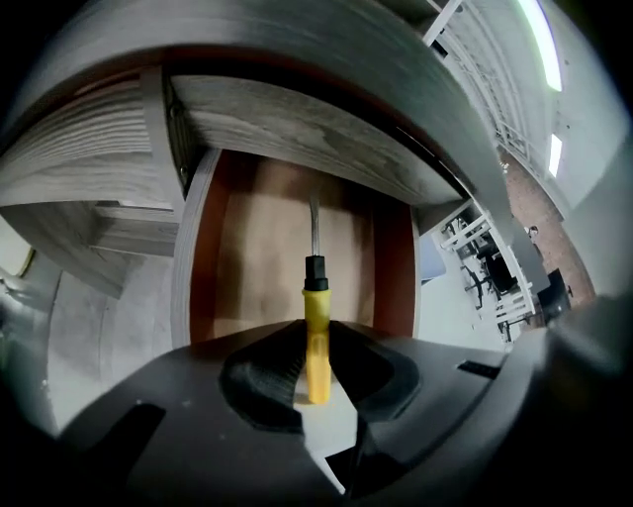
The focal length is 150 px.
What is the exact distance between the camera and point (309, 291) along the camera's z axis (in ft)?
0.335

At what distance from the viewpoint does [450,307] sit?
1179mm

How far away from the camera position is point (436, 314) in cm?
105.9

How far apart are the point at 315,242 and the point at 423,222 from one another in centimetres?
13.3

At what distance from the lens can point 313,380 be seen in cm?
9.9

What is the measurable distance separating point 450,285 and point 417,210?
75.05 inches

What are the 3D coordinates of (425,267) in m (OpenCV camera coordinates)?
(0.449, 0.070, 0.534)

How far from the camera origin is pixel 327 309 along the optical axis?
10.4 centimetres

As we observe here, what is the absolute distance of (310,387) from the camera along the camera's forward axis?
0.100 metres

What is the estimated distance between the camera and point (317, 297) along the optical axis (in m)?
0.101

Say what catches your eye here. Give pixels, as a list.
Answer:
- open drawer (258, 266)

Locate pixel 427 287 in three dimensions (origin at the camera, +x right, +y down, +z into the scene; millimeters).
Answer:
(1026, 340, 1174)

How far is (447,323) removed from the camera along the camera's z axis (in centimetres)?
106.3

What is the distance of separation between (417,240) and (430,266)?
21.99 inches
